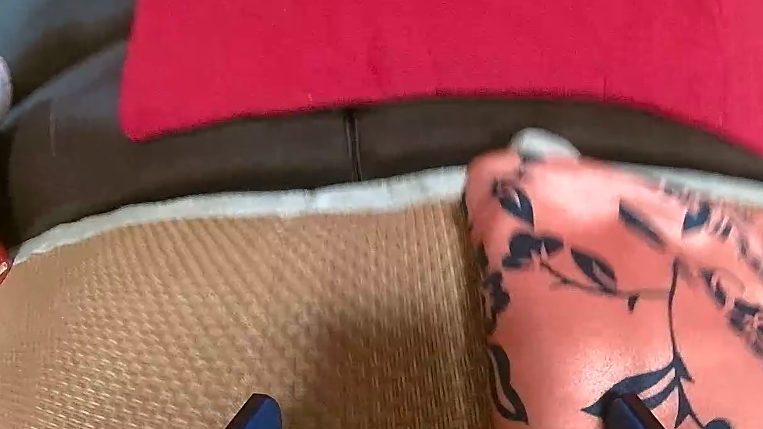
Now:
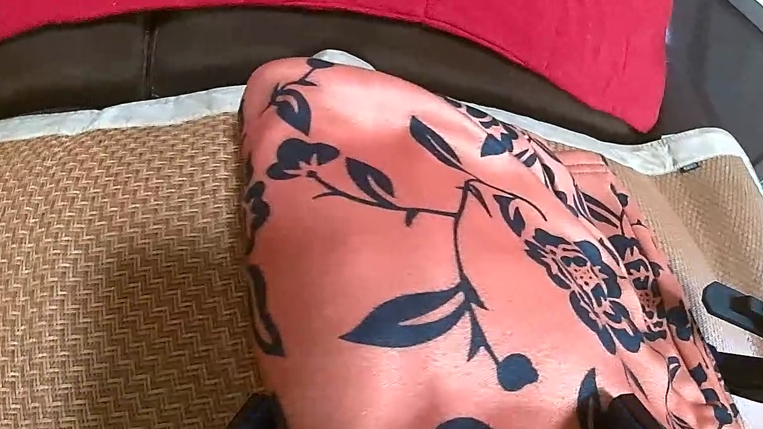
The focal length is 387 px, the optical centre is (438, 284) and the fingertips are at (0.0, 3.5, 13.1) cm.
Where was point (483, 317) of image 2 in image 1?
[689, 389]
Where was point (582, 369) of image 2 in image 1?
out of view
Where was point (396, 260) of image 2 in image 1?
[624, 342]
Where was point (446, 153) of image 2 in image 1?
[654, 234]
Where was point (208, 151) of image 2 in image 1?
[432, 236]
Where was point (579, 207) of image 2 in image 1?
out of view
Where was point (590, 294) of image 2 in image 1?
out of view
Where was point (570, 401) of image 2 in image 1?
out of view
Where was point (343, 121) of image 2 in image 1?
[561, 212]
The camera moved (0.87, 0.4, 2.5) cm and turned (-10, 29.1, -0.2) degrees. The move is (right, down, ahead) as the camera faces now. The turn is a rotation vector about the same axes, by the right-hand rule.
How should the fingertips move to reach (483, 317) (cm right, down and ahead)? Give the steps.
In image 1: (689, 389)
Lens distortion: too large to triangulate
Depth by eye: about 11.8 cm
Right of the camera = (x - centre x) * depth / focal length = (483 - 438) * 11.8 / 387 = 1.4 cm
Down from the camera = (y - centre y) * depth / focal length = (317 - 284) * 11.8 / 387 = 1.0 cm
From the fingertips = (right, down, depth) - fingertips = (1.4, 1.0, 11.8) - (0.0, 3.5, 13.1) = (1.4, -2.5, -1.3) cm
Would the fingertips close on that exact spot? no
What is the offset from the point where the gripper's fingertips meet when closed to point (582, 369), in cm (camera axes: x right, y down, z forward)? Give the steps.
In image 1: out of view, so can't triangulate
Depth by eye: about 12.4 cm
Right of the camera: about 5.0 cm
Down from the camera: about 2.9 cm
From the fingertips = (right, down, depth) - fingertips = (5.0, 2.9, 12.4) - (0.0, 3.5, 13.1) = (5.0, -0.6, -0.7) cm
Would the fingertips close on that exact spot? maybe
